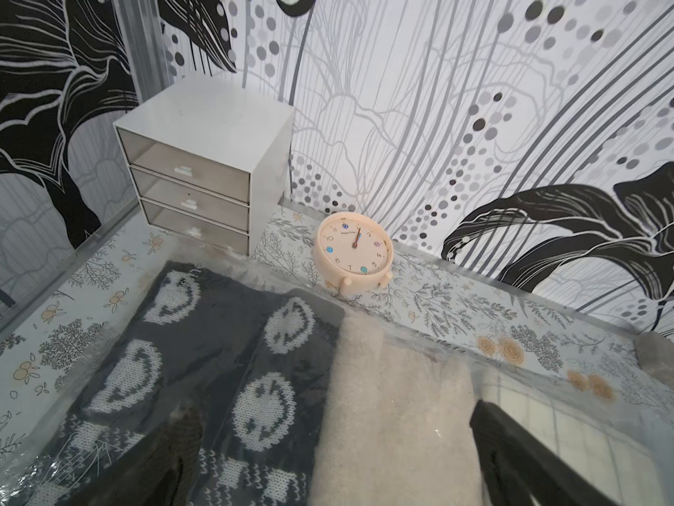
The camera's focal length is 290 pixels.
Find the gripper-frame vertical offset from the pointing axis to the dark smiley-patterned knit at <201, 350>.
down 15.6 cm
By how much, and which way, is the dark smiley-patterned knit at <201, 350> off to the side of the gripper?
left 15.1 cm
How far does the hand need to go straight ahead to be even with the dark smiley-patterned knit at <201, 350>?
18.8 cm
